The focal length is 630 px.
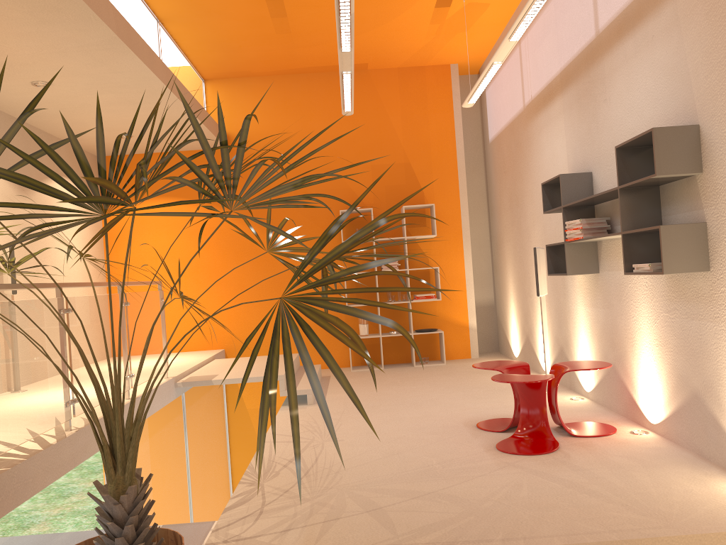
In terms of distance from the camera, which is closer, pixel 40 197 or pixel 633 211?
pixel 633 211

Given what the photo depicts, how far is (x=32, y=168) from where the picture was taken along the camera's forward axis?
21.0 feet

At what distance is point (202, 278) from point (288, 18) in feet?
11.3

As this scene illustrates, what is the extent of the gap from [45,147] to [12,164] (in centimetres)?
493

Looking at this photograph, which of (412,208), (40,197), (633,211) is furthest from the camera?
(412,208)

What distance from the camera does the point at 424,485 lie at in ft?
11.2

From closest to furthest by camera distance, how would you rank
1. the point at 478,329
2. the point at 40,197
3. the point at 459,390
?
the point at 459,390, the point at 40,197, the point at 478,329

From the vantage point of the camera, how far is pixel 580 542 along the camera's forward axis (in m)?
2.60

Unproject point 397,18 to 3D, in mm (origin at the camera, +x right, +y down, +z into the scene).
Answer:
(363, -2678, 6643)

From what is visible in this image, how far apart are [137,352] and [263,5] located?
3505 mm

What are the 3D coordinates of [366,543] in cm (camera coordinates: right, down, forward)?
(2, 118, 273)

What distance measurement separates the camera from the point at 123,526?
2.81 meters

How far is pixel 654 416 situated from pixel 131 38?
179 inches

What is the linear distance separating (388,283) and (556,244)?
336 centimetres

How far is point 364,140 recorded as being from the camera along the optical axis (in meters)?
8.19

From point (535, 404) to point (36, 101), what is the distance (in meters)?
3.36

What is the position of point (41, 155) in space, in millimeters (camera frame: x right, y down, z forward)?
(-1168, -426, 2284)

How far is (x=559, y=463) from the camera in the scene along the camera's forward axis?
3.65 meters

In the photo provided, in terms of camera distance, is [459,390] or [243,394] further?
[243,394]

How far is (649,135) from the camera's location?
3.52 m

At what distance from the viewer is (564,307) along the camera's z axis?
5.74 meters

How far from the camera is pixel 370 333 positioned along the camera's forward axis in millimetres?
8172

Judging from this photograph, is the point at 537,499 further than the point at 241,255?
No
